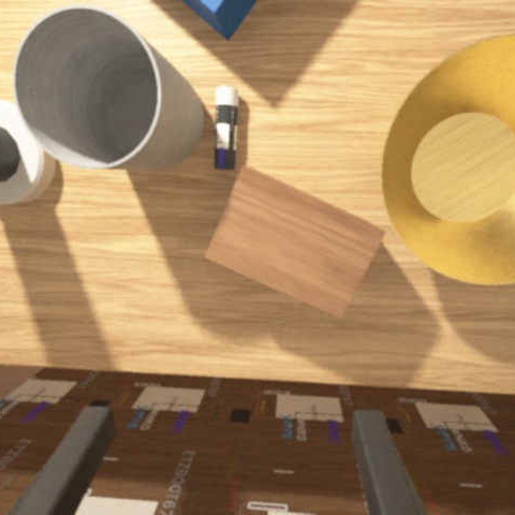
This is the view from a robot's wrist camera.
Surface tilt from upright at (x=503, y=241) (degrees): 34
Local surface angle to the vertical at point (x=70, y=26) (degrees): 0
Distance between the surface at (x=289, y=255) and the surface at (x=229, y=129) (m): 0.120
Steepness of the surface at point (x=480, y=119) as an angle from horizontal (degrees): 0
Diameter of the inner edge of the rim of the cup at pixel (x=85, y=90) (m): 0.086
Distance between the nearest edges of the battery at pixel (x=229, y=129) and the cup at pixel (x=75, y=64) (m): 0.012
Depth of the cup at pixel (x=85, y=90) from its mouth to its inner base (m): 0.110
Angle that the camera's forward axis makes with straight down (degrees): 13
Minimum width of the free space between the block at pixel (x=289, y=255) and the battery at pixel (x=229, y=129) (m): 0.013
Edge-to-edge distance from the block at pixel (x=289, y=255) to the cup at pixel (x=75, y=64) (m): 0.051
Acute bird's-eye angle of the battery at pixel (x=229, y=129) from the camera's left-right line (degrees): 87
